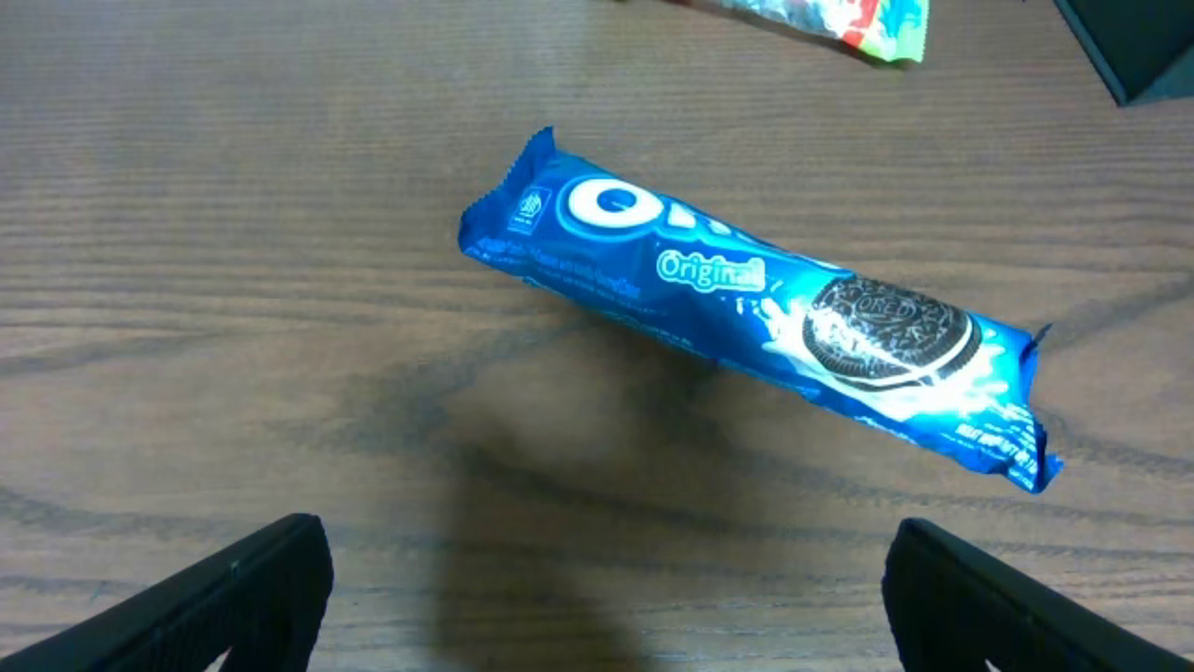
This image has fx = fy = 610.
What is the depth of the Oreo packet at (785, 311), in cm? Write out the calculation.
Real span ≈ 17.1 cm
Edges: (496, 188), (1032, 416)
Span in the image = √((1032 - 496)² + (416 - 188)²) = 582 px
Depth = focal length · real span / span in the image = 610 · 17.1 / 582 = 17.9 cm
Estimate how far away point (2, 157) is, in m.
0.25
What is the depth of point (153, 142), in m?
0.25
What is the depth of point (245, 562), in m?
0.08
